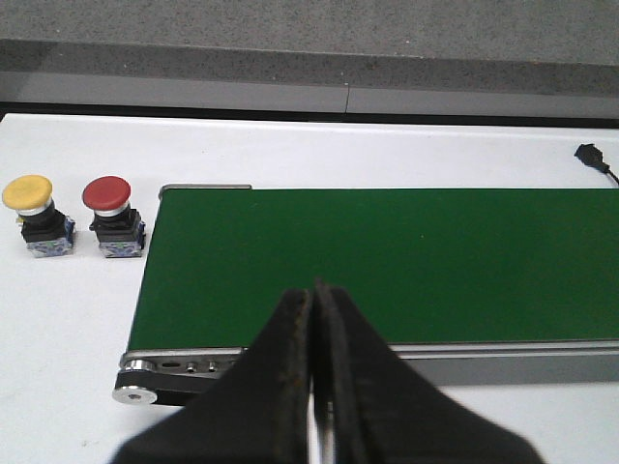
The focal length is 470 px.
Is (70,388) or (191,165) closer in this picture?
(70,388)

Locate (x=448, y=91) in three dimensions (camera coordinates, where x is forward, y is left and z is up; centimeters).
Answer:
(57.3, -16.6, 14.3)

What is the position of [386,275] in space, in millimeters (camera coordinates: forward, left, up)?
(364, -58, -50)

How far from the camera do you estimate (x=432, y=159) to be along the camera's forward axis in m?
0.56

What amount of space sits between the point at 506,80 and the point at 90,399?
1.737ft

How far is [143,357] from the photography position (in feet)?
1.02

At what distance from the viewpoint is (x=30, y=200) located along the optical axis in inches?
15.37

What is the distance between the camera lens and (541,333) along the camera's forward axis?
338mm

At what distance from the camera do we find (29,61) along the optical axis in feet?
1.75

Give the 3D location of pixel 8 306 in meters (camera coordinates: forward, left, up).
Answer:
(0.405, 0.256, -0.082)

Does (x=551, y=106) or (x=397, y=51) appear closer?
(x=397, y=51)

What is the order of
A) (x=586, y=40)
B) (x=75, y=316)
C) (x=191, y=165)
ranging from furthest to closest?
(x=586, y=40)
(x=191, y=165)
(x=75, y=316)

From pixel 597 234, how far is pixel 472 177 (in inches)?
6.45

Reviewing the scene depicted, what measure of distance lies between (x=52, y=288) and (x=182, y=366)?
0.18m

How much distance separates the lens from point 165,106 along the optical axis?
0.59 metres

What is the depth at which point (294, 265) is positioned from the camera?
36.7 cm

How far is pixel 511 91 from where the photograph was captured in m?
0.57

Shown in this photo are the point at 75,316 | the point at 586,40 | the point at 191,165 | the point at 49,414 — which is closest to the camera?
the point at 49,414

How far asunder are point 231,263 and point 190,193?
3.35 inches

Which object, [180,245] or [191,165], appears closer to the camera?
[180,245]

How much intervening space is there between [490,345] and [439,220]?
11.3cm

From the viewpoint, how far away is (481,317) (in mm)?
344

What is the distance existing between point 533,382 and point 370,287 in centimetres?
15.4
